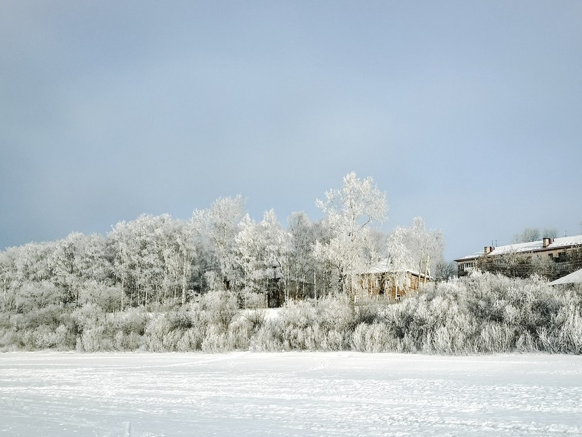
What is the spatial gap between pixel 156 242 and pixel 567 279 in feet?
102

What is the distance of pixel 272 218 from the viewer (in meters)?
40.4

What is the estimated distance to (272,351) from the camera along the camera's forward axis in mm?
17907

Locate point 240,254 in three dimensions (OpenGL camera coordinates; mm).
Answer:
(-3843, -2813, -39170)

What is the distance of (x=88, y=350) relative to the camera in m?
22.1

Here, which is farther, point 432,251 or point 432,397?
point 432,251

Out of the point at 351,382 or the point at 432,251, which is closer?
the point at 351,382

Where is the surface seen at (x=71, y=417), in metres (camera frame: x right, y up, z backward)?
(-2.81, -2.56, -6.66)

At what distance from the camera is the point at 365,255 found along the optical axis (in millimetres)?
34923

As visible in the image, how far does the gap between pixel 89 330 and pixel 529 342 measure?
18.7 meters

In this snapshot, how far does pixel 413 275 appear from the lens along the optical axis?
47.0 meters

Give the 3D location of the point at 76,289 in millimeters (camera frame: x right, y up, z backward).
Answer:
(-18086, -6058, -43895)

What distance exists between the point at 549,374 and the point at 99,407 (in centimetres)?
766

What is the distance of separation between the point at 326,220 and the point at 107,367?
1001 inches

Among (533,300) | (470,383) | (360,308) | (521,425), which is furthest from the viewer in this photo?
(360,308)

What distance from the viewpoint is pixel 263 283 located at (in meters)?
38.9

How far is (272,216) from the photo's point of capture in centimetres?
4050

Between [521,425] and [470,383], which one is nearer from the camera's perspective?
[521,425]

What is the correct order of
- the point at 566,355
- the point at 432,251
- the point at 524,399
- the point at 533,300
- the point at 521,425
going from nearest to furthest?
the point at 521,425 < the point at 524,399 < the point at 566,355 < the point at 533,300 < the point at 432,251

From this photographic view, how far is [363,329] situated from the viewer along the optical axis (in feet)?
54.8

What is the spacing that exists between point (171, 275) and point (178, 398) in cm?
3453

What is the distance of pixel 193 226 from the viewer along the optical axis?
4262 cm

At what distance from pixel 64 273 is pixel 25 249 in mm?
8571
